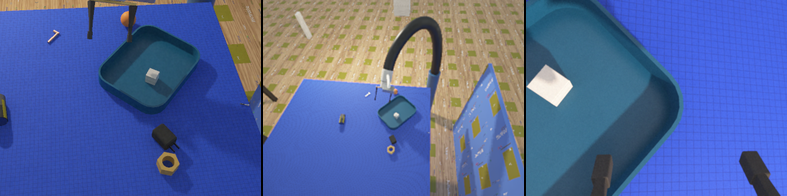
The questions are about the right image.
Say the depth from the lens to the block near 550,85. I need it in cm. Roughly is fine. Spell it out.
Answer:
seventeen centimetres
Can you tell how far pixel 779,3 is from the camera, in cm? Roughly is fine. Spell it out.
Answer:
twenty-nine centimetres
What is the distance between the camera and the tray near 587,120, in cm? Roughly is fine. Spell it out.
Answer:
twenty centimetres
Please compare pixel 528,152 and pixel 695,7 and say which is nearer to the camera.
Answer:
pixel 528,152
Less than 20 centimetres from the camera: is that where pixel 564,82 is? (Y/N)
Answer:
Y
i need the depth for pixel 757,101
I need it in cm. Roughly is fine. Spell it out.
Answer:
twenty-six centimetres
